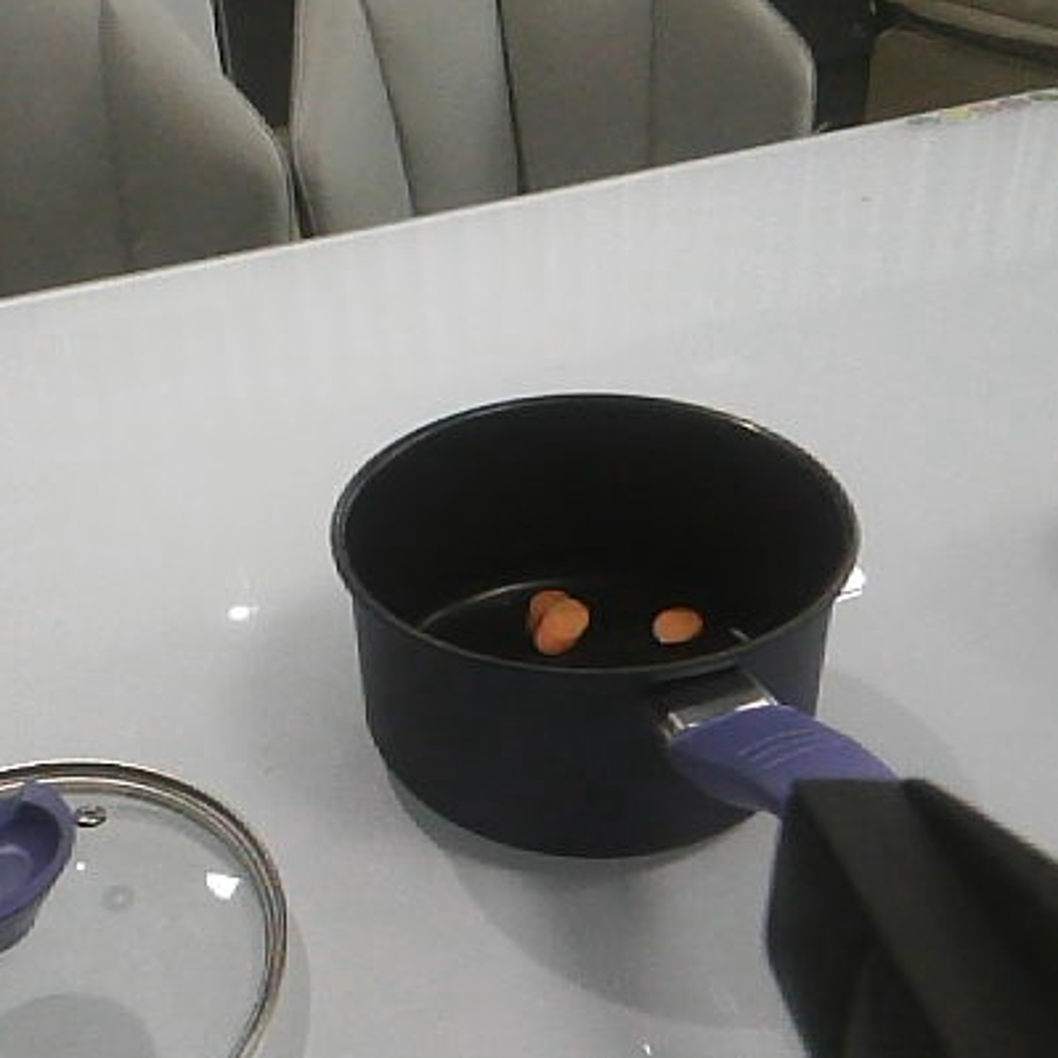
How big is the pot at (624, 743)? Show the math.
Physical span ≈ 15.5 cm
Opposite edges: (362, 670), (848, 572)
Apparent span = √((848 - 362)² + (670 - 572)²) = 496 px
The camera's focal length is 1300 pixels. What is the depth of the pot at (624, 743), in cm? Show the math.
Depth = focal length × physical span / apparent span = 1300 × 15.5 / 496 = 40.6 cm
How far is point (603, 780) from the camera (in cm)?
38.8
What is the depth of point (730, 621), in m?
0.495
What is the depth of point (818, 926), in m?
0.095
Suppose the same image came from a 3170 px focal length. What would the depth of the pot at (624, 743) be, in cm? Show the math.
Depth = focal length × physical span / apparent span = 3170 × 15.5 / 496 = 99.1 cm
